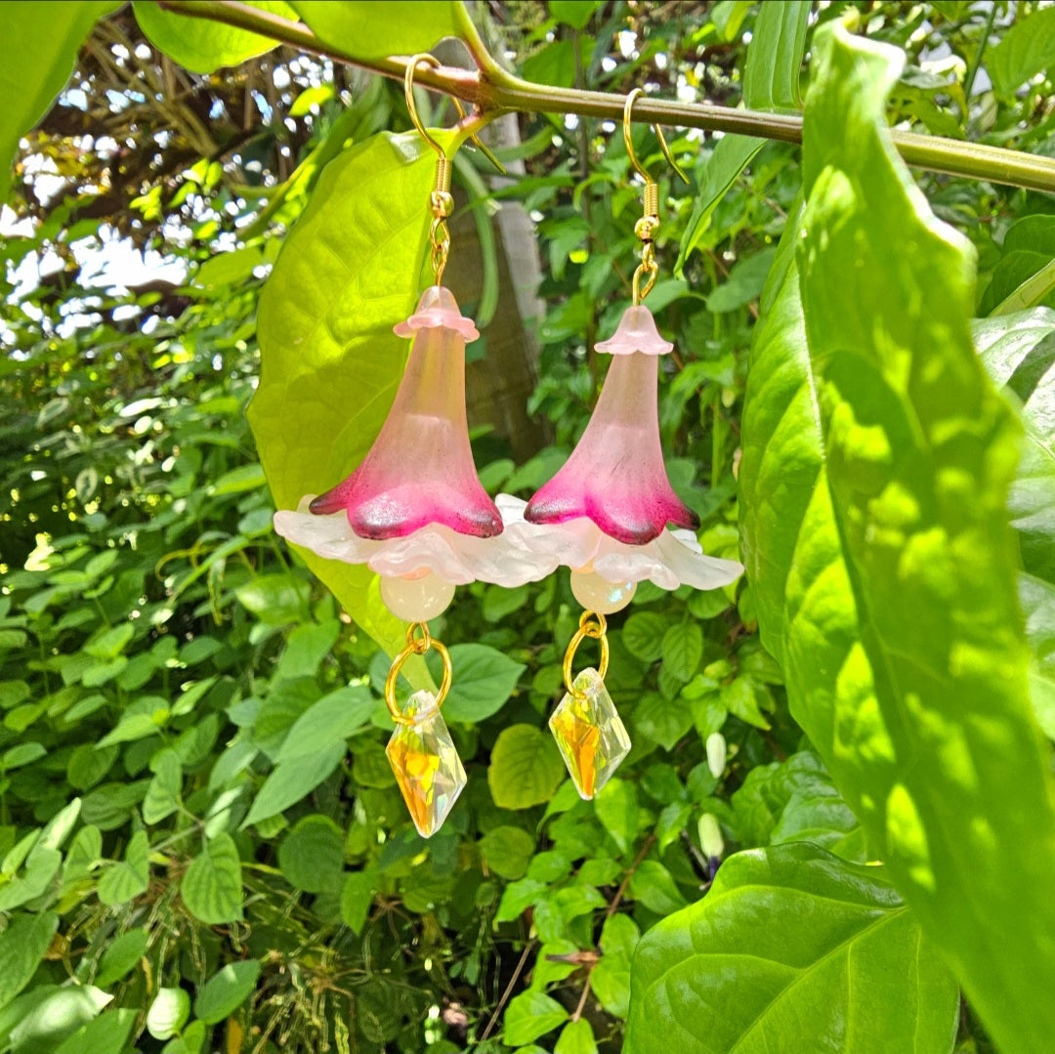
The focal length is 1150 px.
i need the depth for the pink trumpet flower earring at <422, 514>
A: 64.5 centimetres
B: 14.2 centimetres
C: 6.7 centimetres
D: 30.3 centimetres
B
How much is the distance from the pink trumpet flower earring at <422, 514> to the round pale bead at <417, 596>?
1.5 centimetres
At what distance from the camera does the round pale bead at <417, 596> appear?
A: 7.4 centimetres
B: 15.3 centimetres
C: 31.2 centimetres
B
Check: the faceted crystal bead at <426, 764> nearer than 40 centimetres to camera?
A: Yes
B: No
A
